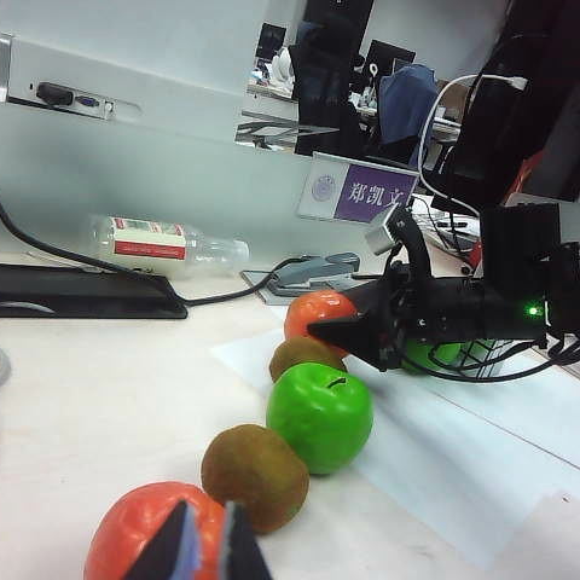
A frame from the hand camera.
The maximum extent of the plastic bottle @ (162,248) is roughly 8 in.
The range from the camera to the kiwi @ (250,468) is 13 in.
